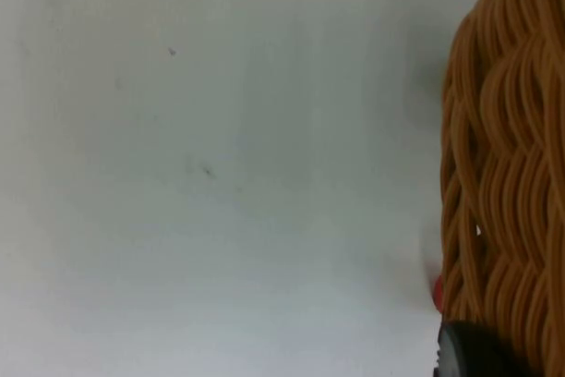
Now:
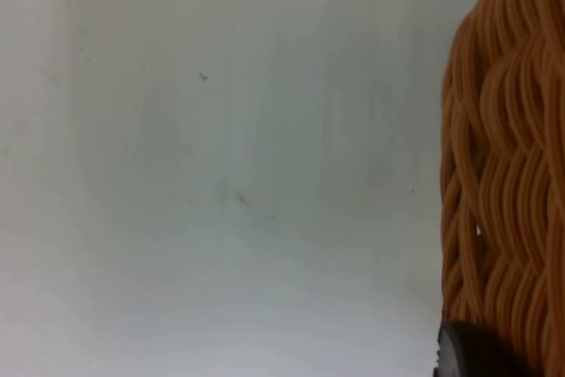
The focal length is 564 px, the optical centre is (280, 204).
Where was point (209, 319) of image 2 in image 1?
[175, 287]
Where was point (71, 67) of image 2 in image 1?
[42, 38]
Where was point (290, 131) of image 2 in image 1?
[257, 108]
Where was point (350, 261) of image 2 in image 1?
[313, 235]
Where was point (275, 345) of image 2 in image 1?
[240, 313]
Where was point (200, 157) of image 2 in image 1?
[169, 130]
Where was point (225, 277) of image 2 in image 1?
[192, 247]
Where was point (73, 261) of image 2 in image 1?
[42, 227]
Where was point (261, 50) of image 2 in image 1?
[230, 28]
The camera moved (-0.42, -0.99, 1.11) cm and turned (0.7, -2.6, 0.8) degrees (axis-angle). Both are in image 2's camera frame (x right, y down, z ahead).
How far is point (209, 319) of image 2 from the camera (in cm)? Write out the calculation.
In image 1: (175, 287)
Lens distortion: small
Without the rotation = (175, 287) rotated by (-0.7, 2.6, -0.8) degrees = (202, 295)
Parallax in y = 295 − 319 = -24 px
Pixels from centre = 295 − 204 = 91 px
Depth = (focal length × move down − pixels from centre × move ahead) ÷ parallax = (564 × (-0.99) − 91 × 1.11) ÷ (-24) = (-558.36 − 101.01) ÷ (-24) = -659.37 ÷ (-24) = 27.5 cm
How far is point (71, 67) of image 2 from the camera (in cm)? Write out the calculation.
In image 1: (42, 38)
Lens distortion: small
Without the rotation = (42, 38) rotated by (-0.7, 2.6, -0.8) degrees = (70, 51)
Parallax in y = 51 − 67 = -16 px
Pixels from centre = 51 − 204 = -153 px
Depth = (focal length × move down − pixels from centre × move ahead) ÷ parallax = (564 × (-0.99) − (-153) × 1.11) ÷ (-16) = (-558.36 − (-169.83)) ÷ (-16) = -388.53 ÷ (-16) = 24.3 cm
